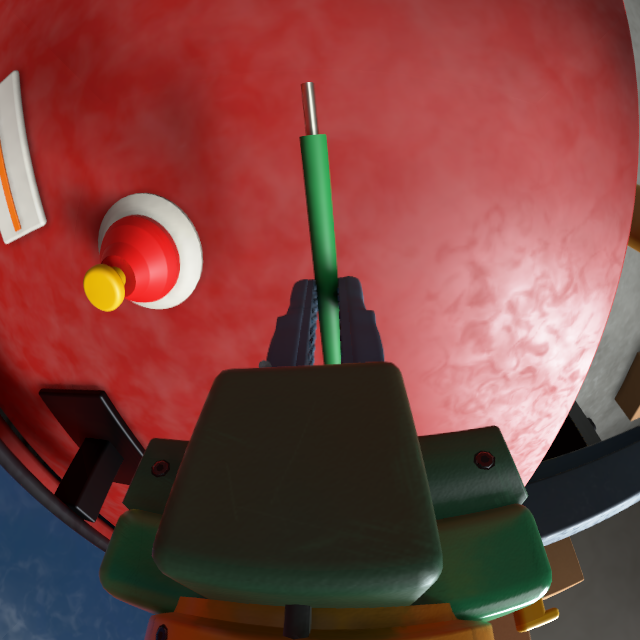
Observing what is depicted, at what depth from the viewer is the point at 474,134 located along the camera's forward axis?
0.197 meters

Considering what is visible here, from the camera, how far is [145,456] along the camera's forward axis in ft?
0.199

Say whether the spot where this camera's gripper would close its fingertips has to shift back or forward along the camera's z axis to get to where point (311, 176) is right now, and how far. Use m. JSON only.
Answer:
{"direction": "back", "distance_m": 0.037}

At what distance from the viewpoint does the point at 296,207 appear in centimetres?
23.5

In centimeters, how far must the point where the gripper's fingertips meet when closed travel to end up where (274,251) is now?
10.4

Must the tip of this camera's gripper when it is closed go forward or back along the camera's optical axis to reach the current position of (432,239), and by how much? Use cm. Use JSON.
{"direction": "forward", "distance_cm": 7.7}

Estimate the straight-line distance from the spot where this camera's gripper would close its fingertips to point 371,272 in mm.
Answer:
105

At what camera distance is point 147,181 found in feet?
0.726

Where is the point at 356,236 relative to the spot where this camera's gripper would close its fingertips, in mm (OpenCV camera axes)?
(25, -52, 78)

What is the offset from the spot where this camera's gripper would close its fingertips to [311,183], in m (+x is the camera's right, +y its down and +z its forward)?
(-0.008, -0.046, -0.035)

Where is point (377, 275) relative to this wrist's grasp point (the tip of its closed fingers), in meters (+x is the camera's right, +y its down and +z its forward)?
(0.044, -0.023, 0.095)

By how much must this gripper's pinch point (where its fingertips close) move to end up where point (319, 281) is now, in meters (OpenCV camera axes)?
(-0.004, -0.005, -0.010)

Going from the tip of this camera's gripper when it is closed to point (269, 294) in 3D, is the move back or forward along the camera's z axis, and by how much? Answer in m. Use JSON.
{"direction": "forward", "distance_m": 0.107}

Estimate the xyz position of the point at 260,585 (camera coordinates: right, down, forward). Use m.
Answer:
(-0.006, 0.026, 0.023)

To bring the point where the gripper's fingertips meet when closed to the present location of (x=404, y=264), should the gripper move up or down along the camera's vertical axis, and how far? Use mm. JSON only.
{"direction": "up", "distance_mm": 32}

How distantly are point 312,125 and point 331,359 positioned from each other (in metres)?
0.124

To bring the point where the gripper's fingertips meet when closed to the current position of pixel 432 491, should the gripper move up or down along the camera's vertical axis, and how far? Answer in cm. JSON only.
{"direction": "down", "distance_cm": 4.6}

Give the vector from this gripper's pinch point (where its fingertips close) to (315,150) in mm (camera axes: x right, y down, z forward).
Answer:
(-6, -59, -43)
